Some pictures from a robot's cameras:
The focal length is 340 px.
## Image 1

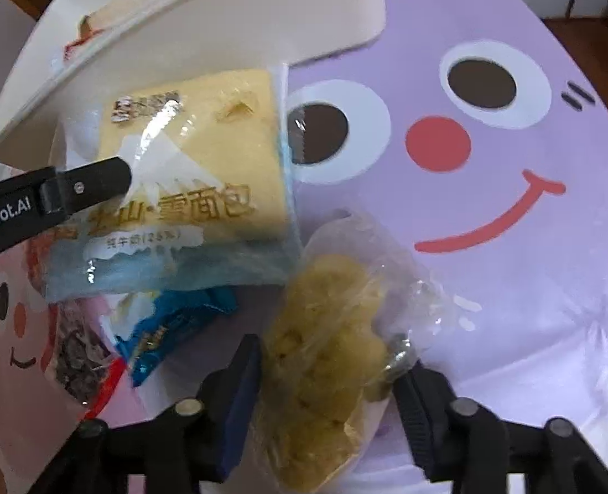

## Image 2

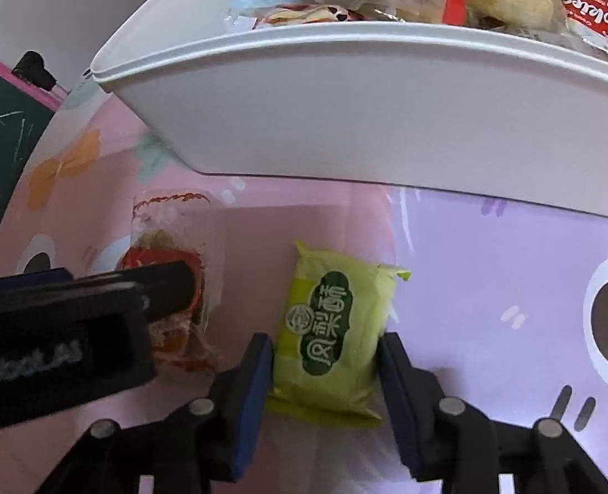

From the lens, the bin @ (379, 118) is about 107 mm away.
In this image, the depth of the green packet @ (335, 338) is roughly 114 mm.
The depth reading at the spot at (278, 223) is 159 mm.
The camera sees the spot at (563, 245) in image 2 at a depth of 121 mm.
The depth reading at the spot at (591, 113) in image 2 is 69 mm.
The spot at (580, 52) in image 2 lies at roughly 108 mm from the camera.
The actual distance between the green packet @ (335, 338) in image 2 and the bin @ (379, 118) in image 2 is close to 77 mm.
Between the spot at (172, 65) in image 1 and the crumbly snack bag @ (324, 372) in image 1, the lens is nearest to the crumbly snack bag @ (324, 372) in image 1.
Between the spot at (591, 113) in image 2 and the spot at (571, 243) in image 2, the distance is 74 mm.
